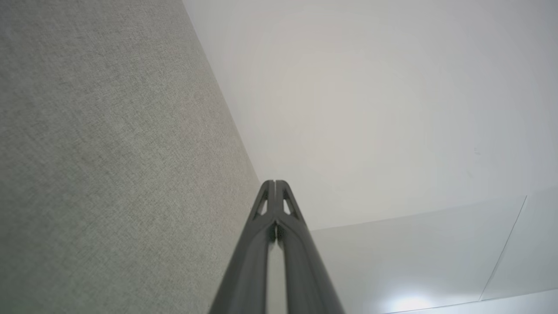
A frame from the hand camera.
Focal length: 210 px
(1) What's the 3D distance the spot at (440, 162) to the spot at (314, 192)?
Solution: 392 millimeters.
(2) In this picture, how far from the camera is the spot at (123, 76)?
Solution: 182 millimeters.
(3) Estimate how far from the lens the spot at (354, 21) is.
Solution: 455 millimeters.
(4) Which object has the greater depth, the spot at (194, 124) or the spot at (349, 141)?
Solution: The spot at (349, 141).
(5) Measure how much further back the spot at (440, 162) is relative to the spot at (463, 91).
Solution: 124 millimeters.
